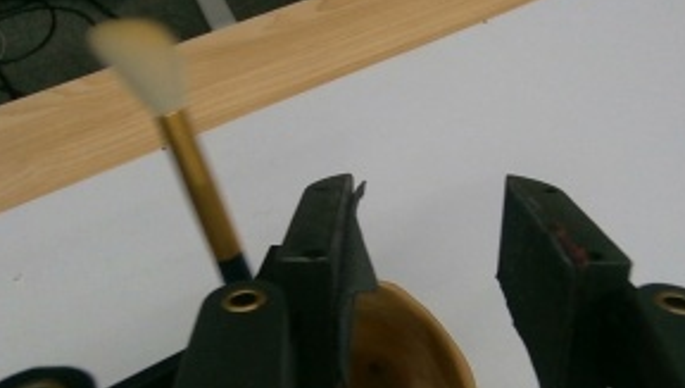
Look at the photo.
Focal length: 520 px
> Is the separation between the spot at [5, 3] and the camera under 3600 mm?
Yes
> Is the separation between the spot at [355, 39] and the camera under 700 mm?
Yes
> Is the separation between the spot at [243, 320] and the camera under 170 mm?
Yes
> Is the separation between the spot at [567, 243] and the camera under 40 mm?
No
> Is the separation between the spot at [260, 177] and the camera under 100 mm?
No
